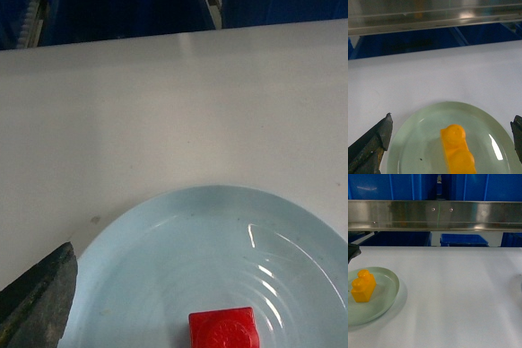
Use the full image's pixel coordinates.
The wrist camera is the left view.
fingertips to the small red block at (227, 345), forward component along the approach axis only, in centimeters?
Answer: 1.8 centimeters
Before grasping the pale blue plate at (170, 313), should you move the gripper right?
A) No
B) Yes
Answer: A
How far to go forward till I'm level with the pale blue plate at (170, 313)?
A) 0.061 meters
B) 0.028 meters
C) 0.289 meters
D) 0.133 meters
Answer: A
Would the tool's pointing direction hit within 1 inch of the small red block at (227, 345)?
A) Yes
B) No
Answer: B
